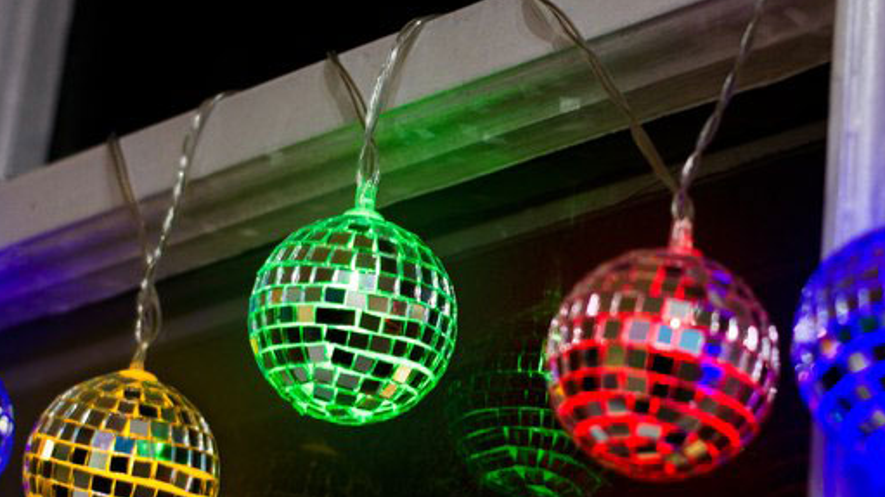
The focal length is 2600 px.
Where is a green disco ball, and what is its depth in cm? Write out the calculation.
Location: (352, 319)
Edge pixels: (352, 210), (352, 425)
Span in pixels = 425 - 210 = 215 px
Physical span ≈ 4.3 cm
Depth = focal length · physical span / span in pixels = 2600 · 4.3 / 215 = 52.0 cm
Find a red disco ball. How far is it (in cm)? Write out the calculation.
Location: (662, 362)
Edge pixels: (650, 480), (678, 225)
Span in pixels = √((678 - 650)² + (480 - 225)²) = 257 px
Physical span ≈ 4.7 cm
Depth = focal length · physical span / span in pixels = 2600 · 4.7 / 257 = 47.5 cm
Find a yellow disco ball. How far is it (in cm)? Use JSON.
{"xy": [122, 471], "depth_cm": 54.1}
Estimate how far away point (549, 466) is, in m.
0.573
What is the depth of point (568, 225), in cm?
60.0
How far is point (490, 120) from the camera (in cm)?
60.7
